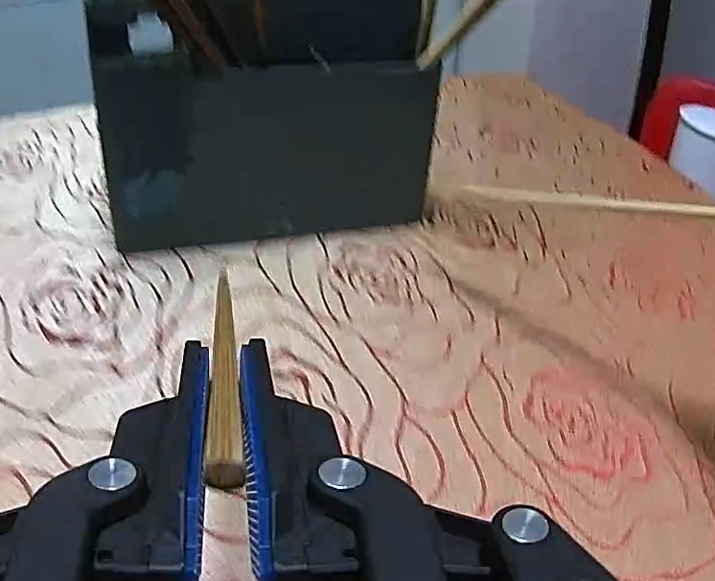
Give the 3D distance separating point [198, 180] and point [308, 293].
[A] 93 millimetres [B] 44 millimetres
[A] 93 millimetres

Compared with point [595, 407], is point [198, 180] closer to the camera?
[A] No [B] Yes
[A] No

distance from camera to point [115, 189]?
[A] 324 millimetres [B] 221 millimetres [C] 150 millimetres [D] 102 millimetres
[A] 324 millimetres

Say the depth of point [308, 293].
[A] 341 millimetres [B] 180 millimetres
[A] 341 millimetres

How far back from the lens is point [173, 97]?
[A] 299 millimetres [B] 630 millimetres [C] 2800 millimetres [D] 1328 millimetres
[A] 299 millimetres

